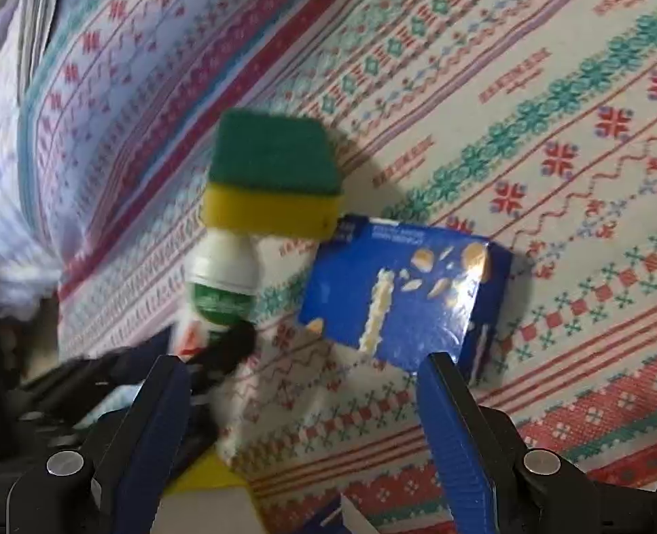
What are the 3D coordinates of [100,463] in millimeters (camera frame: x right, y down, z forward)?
(-39, 36, 71)

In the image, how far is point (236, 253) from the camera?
0.747 feet

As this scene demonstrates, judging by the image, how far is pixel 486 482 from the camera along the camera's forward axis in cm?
7.1

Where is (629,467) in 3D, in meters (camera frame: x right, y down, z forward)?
(0.123, 0.084, 0.149)

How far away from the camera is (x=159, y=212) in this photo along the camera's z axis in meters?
0.371

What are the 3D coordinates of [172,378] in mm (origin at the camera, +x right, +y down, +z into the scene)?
(-34, 25, 96)

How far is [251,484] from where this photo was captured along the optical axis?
0.282 m

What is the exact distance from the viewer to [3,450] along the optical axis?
147 mm

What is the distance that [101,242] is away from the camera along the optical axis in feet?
1.341

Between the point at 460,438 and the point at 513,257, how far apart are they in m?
0.135

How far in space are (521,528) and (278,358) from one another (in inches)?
9.19

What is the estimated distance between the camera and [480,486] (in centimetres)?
7.2

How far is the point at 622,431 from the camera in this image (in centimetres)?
15.5

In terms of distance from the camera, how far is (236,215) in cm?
21.8

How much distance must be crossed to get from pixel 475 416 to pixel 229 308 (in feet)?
0.531

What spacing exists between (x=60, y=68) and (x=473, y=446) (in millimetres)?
334

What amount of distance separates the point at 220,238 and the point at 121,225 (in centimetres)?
21.5

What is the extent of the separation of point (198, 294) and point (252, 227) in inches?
1.69
